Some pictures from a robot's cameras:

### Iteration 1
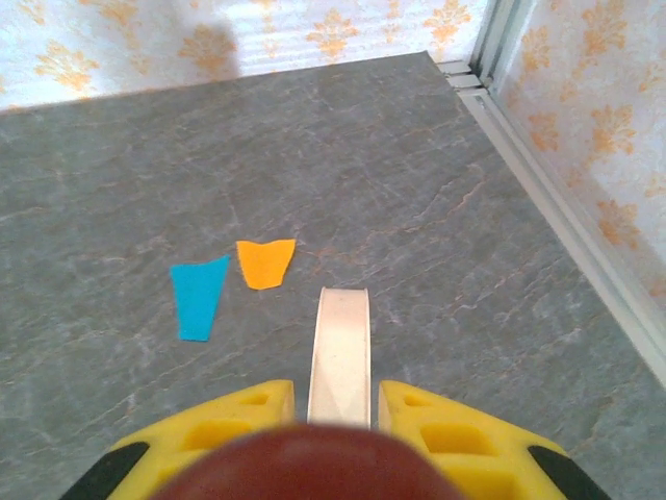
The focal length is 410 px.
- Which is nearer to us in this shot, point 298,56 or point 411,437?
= point 411,437
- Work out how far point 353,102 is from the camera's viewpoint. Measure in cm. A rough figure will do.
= 45
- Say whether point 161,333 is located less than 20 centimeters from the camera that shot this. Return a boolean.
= false

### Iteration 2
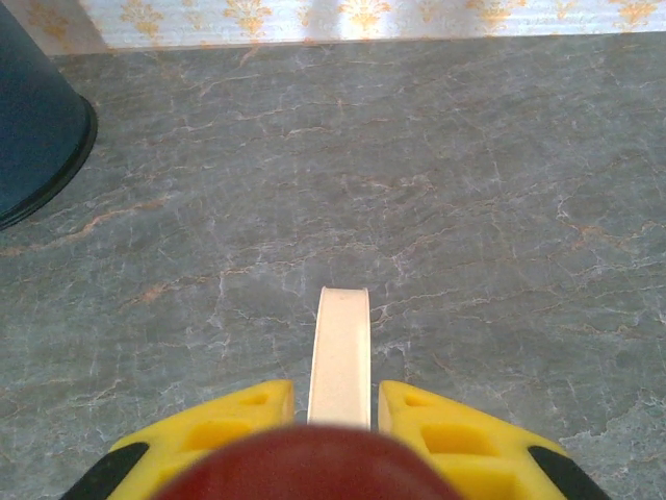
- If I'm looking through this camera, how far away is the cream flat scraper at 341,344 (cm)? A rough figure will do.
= 18
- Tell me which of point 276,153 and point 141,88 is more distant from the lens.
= point 141,88
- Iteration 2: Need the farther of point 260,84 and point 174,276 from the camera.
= point 260,84
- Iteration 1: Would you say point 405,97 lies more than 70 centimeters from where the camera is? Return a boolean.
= false
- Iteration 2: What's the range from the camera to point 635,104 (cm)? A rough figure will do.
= 38
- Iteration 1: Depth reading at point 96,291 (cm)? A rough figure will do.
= 32
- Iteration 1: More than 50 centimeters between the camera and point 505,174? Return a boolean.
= false
